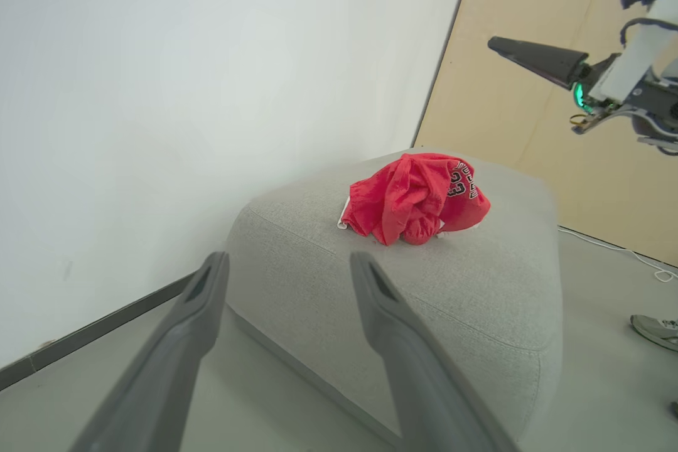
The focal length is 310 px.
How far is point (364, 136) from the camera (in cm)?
133.2
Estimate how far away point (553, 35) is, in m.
1.39
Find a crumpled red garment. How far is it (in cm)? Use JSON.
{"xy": [406, 201], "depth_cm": 40.9}
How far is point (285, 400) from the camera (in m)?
0.59
